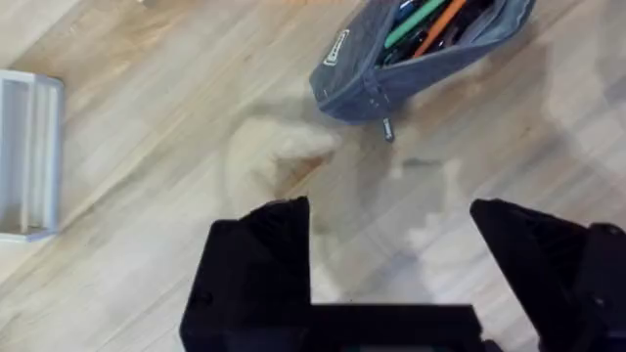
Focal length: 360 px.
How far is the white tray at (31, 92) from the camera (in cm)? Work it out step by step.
Actual size ≈ 18.0 cm
Edge pixels: (32, 74), (32, 241)
Size in pixels = 241 − 74 = 167 px
Depth = focal length × actual size / size in pixels = 360 × 18.0 / 167 = 38.8 cm
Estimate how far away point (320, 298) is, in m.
0.425
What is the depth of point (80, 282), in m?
0.431
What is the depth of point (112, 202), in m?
0.423
